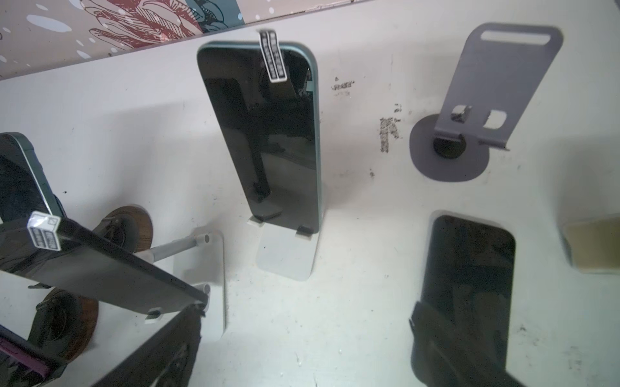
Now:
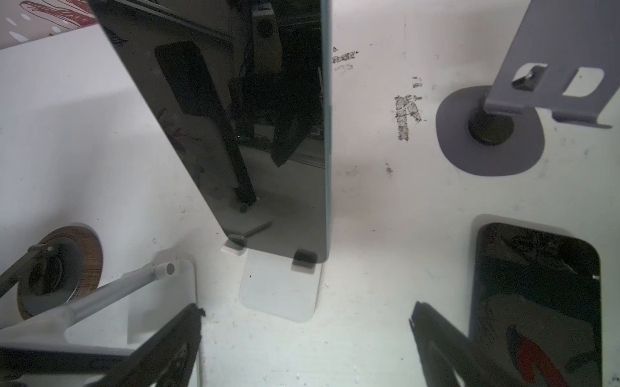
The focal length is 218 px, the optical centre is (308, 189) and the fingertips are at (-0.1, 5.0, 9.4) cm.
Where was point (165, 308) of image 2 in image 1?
[201, 268]
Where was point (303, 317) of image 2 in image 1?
[302, 278]
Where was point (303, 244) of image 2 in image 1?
[303, 223]
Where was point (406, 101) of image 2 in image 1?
[388, 122]
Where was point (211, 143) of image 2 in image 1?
[241, 149]
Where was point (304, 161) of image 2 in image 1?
[306, 164]
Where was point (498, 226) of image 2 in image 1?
[447, 218]
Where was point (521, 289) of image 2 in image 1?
[460, 265]
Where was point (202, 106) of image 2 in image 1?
[237, 123]
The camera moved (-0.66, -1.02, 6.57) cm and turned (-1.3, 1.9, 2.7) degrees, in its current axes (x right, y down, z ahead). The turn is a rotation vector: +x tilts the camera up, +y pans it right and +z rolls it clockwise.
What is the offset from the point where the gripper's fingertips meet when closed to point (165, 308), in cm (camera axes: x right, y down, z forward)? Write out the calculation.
Match in image 1: (201, 268)
Lens distortion: small
Corrected for the turn = (201, 268) rotated by (1.3, -1.9, -2.7) degrees = (197, 269)
Parallax in y = 269 - 308 = -39 px
Pixels from centre = 269 - 189 = 80 px
Depth = (focal length * move down - pixels from centre * move ahead) / parallax = (218 * (-1.02) - 80 * 6.57) / (-39) = (-222.36 - 525.6) / (-39) = -747.96 / (-39) = 19.2 cm
Right of the camera ~ -12.7 cm
Down from the camera ~ 9.8 cm
Offset = (right, down, depth) - fingertips = (-12.7, 9.8, 19.2) - (-0.1, 5.0, 9.4) = (-12.6, 4.8, 9.8) cm
Between the fingers? no
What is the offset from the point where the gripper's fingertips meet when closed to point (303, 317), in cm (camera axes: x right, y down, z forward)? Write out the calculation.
Match in image 1: (302, 278)
Lens distortion: small
Corrected for the turn = (302, 278) rotated by (1.3, -1.9, -2.7) degrees = (299, 273)
Parallax in y = 273 - 317 = -44 px
Pixels from centre = 273 - 189 = 84 px
Depth = (focal length * move down - pixels from centre * move ahead) / parallax = (218 * (-1.02) - 84 * 6.57) / (-44) = (-222.36 - 551.88) / (-44) = -774.24 / (-44) = 17.6 cm
Right of the camera ~ -0.5 cm
Down from the camera ~ 9.7 cm
Offset = (right, down, depth) - fingertips = (-0.5, 9.7, 17.6) - (-0.1, 5.0, 9.4) = (-0.4, 4.7, 8.2) cm
Between the fingers? no
